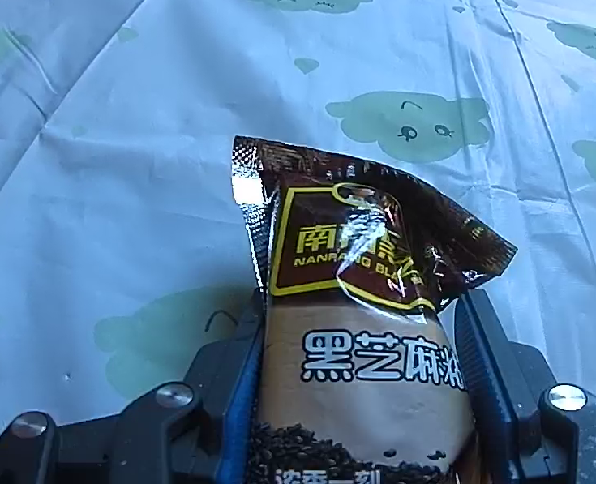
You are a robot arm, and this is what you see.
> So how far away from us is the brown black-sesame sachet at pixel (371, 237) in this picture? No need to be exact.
Its depth is about 4 inches.
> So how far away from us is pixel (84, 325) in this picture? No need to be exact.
Its depth is about 5 inches.
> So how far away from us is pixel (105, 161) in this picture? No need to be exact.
Its depth is about 7 inches.
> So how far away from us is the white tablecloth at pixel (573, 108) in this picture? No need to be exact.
Its depth is about 8 inches.
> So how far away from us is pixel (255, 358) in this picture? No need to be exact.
Its depth is about 4 inches.
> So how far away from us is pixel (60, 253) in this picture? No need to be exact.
Its depth is about 6 inches.
